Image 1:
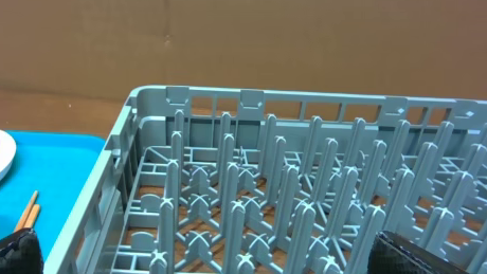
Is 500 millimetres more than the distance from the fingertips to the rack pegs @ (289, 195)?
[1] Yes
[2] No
[1] Yes
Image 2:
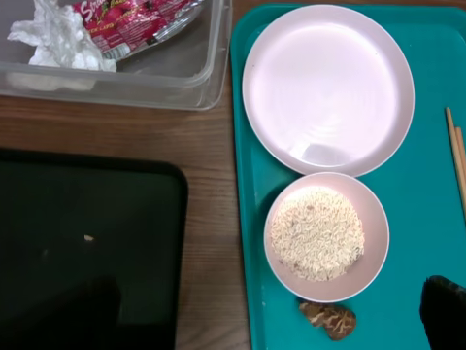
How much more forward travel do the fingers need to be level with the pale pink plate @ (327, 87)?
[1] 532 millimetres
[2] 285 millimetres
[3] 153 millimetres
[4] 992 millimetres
[2] 285 millimetres
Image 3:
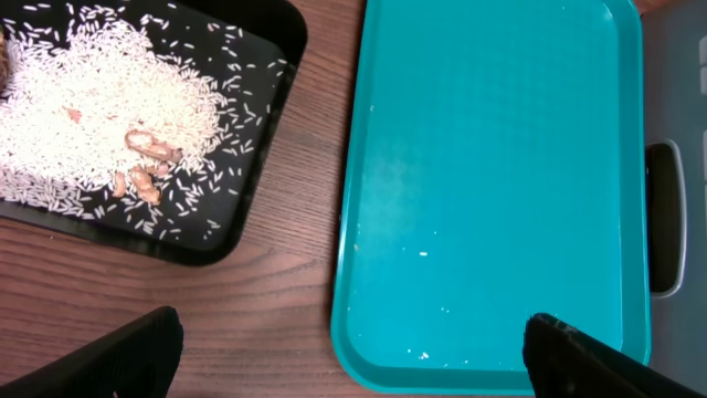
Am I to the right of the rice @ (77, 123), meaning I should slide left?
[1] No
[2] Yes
[2] Yes
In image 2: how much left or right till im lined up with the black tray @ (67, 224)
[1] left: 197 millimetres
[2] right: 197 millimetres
[1] left: 197 millimetres
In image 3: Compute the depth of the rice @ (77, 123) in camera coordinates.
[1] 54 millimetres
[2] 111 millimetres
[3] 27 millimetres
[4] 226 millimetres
[4] 226 millimetres
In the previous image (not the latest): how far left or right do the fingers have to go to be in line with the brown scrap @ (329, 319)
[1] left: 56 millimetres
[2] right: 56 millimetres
[2] right: 56 millimetres
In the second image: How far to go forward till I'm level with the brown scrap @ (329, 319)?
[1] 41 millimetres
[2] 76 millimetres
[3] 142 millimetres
[3] 142 millimetres
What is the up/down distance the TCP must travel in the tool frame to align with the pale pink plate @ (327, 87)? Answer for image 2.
Up: 6 millimetres
